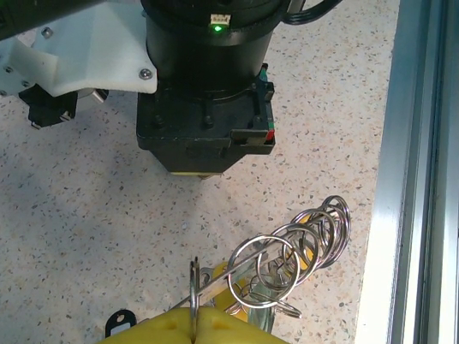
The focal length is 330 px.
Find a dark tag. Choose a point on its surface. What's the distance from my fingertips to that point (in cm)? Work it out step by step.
Where the fingertips would meet: at (193, 327), depth ≈ 9.3 cm
Dark tag: at (119, 322), depth ≈ 22.4 cm
Ahead = object depth - fingertip depth = 22.4 - 9.3 = 13.1 cm
Right of the fingertips ≈ -4.8 cm
Down from the fingertips ≈ 4.5 cm
Total distance = sqrt(ahead^2 + right^2 + down^2) = sqrt(13.1^2 + (-4.8)^2 + 4.5^2) = 14.7 cm
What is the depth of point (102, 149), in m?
0.289
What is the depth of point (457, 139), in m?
0.250
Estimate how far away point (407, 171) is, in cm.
24.6
